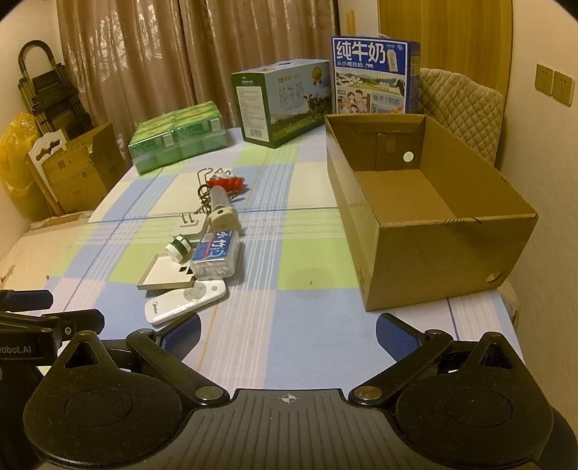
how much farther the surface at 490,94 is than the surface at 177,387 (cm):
51.5
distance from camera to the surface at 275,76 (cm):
54.4
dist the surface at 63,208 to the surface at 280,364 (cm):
156.5
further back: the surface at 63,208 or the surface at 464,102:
surface at 63,208
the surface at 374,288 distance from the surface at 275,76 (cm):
53.8
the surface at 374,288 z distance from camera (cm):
27.7
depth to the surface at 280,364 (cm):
27.3
